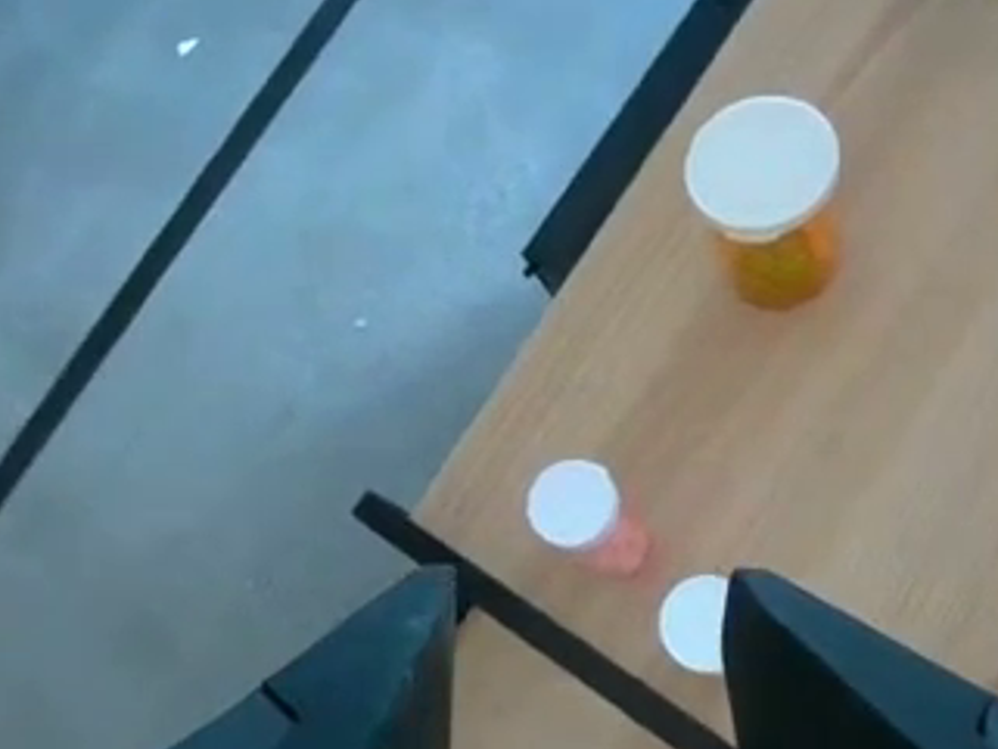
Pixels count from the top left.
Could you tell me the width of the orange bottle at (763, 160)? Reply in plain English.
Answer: I'd put it at 0.038 m.
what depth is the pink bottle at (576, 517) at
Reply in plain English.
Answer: The camera is 0.286 m from the pink bottle at (576, 517).
